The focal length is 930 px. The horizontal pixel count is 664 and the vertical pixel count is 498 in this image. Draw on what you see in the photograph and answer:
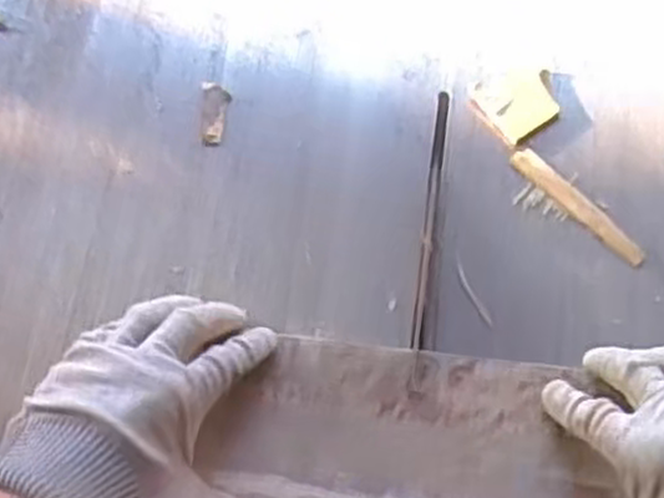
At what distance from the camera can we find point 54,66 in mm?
648

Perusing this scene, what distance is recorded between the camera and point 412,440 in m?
0.528

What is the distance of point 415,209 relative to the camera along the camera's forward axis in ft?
1.973

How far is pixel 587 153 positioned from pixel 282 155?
0.202m

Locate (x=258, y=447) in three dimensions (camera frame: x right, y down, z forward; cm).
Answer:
(-4.1, 11.2, 52.7)

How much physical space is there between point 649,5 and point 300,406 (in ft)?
1.260

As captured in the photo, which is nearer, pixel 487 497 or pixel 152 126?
pixel 487 497

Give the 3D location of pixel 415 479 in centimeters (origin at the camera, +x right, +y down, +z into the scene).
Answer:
(4.7, 12.9, 52.0)

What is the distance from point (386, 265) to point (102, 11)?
0.278 m

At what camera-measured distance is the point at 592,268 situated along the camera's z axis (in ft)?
1.907

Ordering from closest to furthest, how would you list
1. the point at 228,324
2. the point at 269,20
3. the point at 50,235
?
the point at 228,324 < the point at 50,235 < the point at 269,20

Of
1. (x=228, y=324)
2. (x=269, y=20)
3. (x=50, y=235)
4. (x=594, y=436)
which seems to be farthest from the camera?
(x=269, y=20)

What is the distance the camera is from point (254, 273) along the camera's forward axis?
0.585m

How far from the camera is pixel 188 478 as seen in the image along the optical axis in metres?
0.485

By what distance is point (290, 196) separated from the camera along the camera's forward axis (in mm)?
607

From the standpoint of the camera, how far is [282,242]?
0.594 metres

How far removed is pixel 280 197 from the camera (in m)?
0.607

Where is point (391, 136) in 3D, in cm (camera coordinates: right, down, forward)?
(4.0, -7.5, 62.4)

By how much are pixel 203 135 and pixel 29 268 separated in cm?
14.1

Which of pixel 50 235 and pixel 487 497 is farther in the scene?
pixel 50 235

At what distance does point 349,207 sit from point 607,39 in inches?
8.74

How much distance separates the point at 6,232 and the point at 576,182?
0.369m

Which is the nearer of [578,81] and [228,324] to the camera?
[228,324]
